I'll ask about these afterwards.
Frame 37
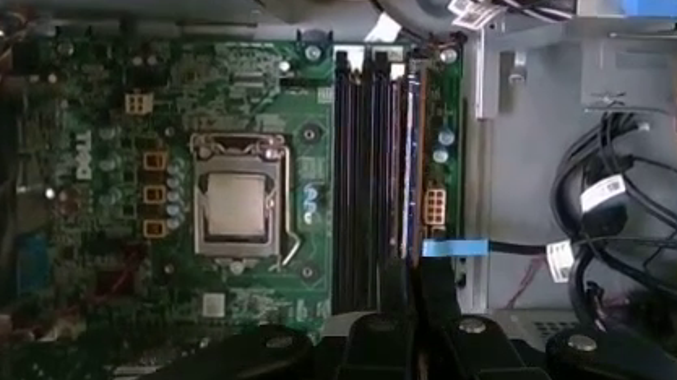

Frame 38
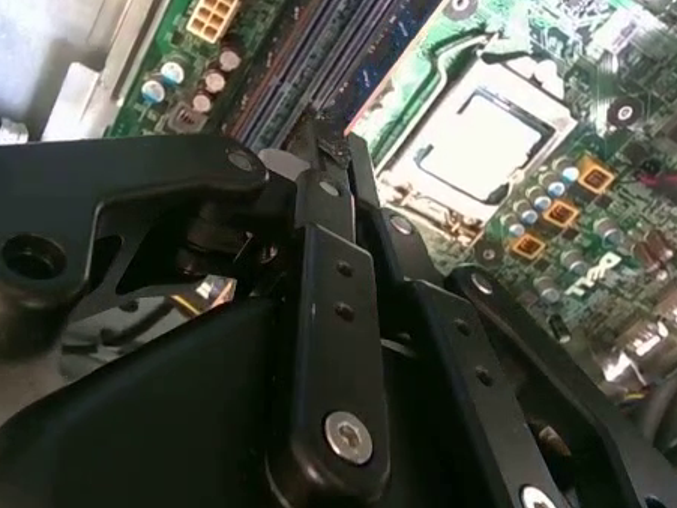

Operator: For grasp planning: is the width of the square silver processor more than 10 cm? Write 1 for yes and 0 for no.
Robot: 0
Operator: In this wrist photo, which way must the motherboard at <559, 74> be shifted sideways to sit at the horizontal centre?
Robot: left
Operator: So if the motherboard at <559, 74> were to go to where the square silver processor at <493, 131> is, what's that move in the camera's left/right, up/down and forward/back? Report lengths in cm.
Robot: 2.1 cm left, 1.9 cm down and 0.7 cm forward
